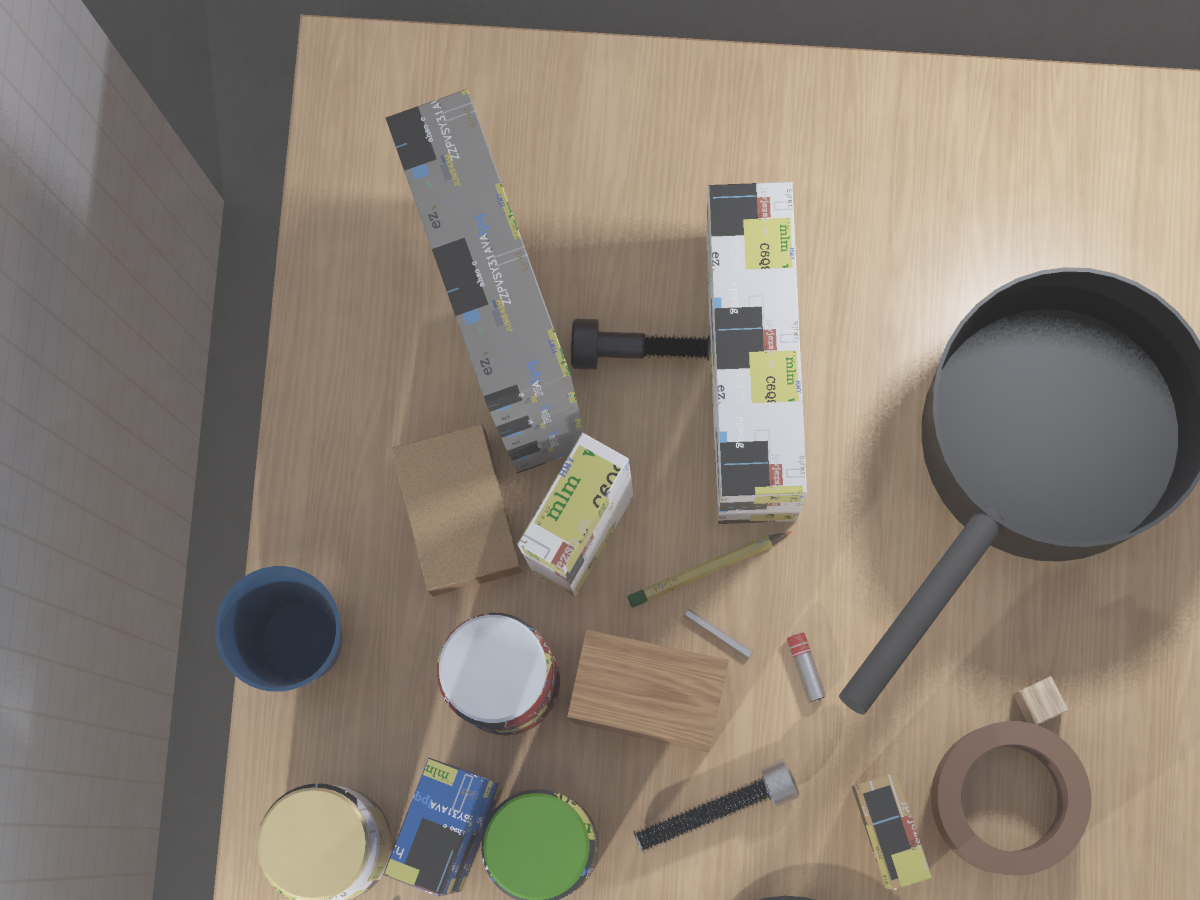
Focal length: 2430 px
Could you tell me the width of the box at <755, 353>?

0.06 meters.

What's your best estimate of how long the box at <755, 353> is?

0.25 meters.

